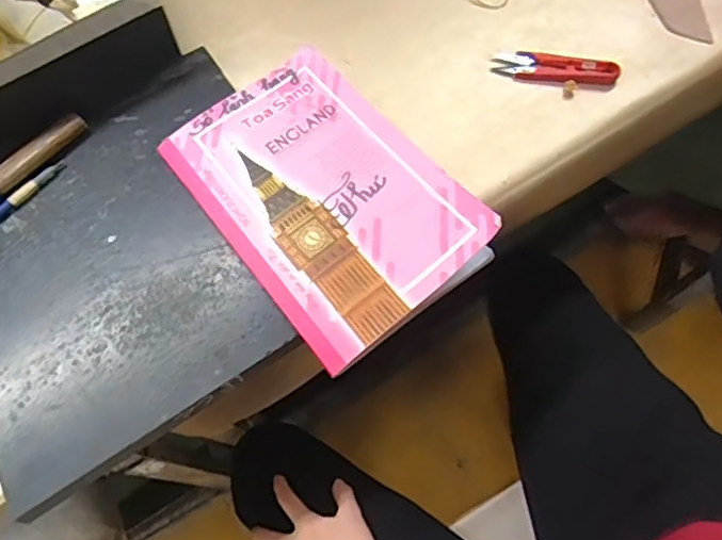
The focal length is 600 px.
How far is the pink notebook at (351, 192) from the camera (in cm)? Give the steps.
Edge pixels: (251, 84), (422, 307)
True span ≈ 22.9 cm
Apparent span = √((422 - 251)² + (307 - 84)²) = 281 px
Distance from the camera = focal length · true span / apparent span = 600 · 22.9 / 281 = 48.9 cm
